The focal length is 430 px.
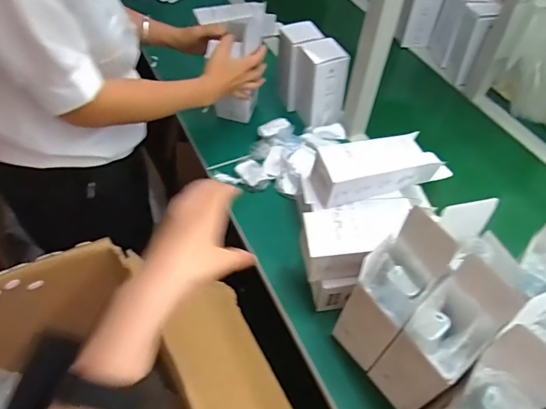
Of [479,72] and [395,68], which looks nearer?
[479,72]

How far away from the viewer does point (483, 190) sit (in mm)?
1123

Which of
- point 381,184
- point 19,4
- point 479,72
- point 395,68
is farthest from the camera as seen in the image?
point 395,68

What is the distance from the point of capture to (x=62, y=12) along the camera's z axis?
1.532 feet

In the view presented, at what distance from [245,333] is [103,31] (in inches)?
17.75

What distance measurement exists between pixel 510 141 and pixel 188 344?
2.869 feet

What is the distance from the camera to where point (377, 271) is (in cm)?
51.2

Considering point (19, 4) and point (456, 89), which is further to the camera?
point (456, 89)

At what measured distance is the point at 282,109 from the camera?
3.073 feet

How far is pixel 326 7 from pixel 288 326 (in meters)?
1.211

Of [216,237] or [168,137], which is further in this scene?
[168,137]

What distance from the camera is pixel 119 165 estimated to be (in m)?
0.992

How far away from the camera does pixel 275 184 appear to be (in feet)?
2.612

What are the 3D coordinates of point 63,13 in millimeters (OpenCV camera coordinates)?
(-229, -209, 468)

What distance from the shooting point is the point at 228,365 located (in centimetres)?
56.8

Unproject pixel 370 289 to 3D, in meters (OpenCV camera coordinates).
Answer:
(0.115, 0.101, 0.509)

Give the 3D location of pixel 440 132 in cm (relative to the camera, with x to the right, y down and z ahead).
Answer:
(46.0, -19.7, 117.6)

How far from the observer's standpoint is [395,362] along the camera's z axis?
20.45 inches

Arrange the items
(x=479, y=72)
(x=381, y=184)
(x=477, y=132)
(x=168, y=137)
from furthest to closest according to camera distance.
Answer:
(x=168, y=137)
(x=477, y=132)
(x=479, y=72)
(x=381, y=184)

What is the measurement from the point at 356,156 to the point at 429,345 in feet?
1.013

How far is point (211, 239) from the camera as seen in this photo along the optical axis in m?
0.364

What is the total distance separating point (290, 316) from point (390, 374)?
0.170m

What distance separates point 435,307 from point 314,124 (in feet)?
1.635
